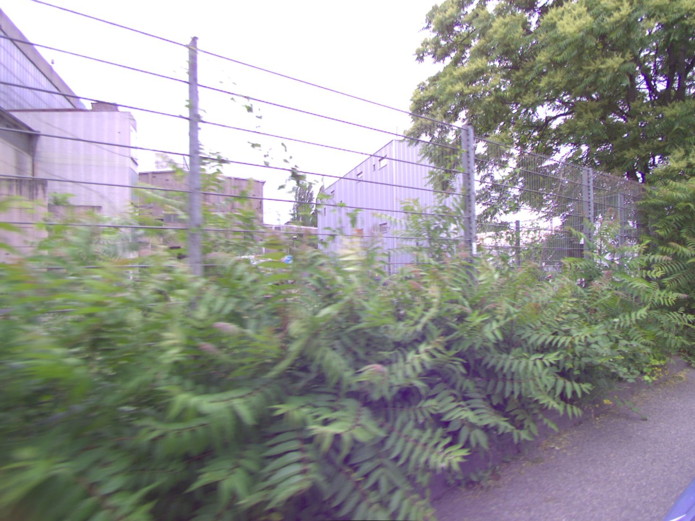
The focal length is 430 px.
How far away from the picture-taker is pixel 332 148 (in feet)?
9.76

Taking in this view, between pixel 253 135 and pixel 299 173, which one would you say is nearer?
pixel 253 135

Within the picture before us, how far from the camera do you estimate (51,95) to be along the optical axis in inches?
81.6

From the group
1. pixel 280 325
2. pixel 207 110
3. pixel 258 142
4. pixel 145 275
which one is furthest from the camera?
pixel 280 325

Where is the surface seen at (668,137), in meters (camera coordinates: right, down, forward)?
(6.56, -2.42, 8.46)

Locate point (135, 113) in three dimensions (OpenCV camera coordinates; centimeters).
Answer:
(-109, -73, 226)

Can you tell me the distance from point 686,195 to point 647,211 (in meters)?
0.61

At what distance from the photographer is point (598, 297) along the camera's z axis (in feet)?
15.2

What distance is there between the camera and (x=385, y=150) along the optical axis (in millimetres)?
3379

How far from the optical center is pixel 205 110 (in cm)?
246

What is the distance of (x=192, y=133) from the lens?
8.08 ft

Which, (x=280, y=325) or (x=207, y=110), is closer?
(x=207, y=110)

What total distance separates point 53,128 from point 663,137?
9536 millimetres

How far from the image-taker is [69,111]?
2.09 m

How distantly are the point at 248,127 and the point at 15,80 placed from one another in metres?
1.11

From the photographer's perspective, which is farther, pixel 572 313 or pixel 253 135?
pixel 572 313

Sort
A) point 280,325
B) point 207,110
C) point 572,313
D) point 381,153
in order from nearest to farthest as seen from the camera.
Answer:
point 207,110, point 381,153, point 572,313, point 280,325

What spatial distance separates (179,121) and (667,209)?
7109 millimetres

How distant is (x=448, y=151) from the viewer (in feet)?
12.5

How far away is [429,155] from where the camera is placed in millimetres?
3649

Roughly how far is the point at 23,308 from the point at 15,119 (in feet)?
5.22

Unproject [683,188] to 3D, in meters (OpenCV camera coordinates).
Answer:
(4.92, -1.02, 6.08)

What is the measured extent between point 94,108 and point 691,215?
24.8 ft
